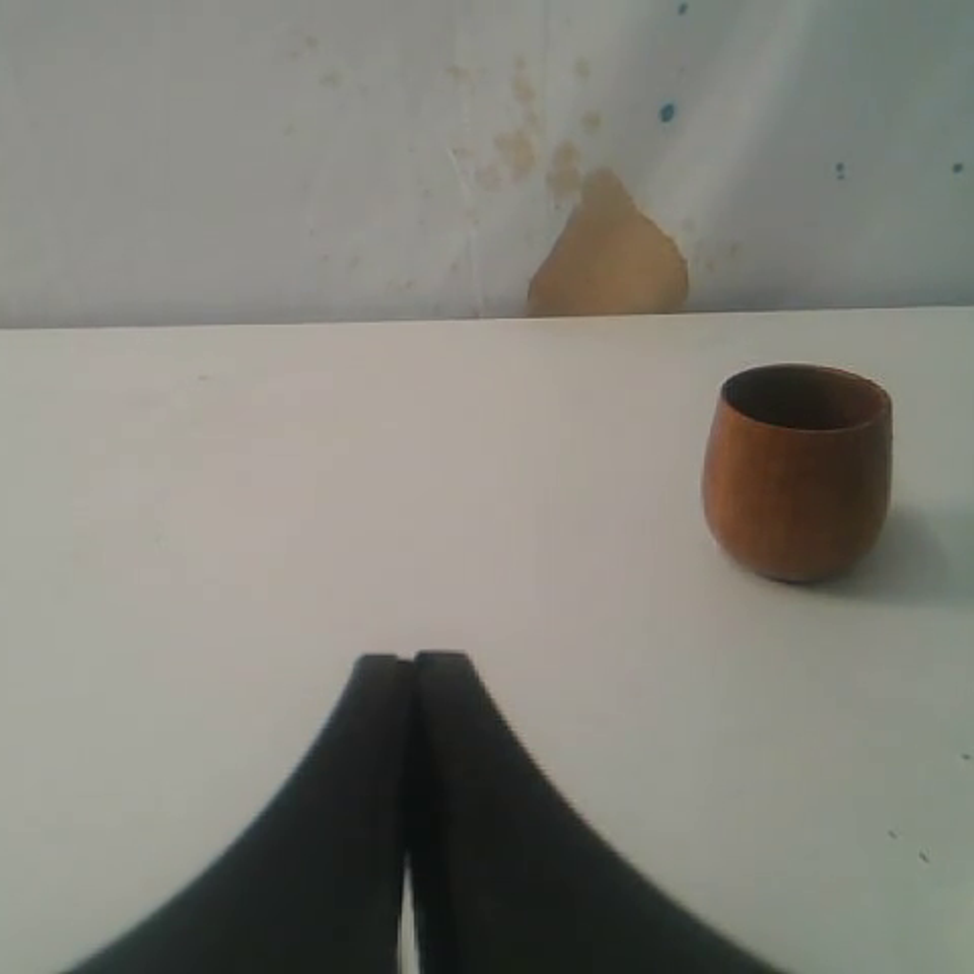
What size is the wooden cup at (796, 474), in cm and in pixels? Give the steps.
True size ≈ 9.2 cm
Opposite edges: (789, 581), (804, 367)
Size in the image = sqrt((804 - 789)^2 + (581 - 367)^2) = 215 px
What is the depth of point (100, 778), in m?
0.358
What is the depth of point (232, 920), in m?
0.065
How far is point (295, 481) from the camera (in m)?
0.533
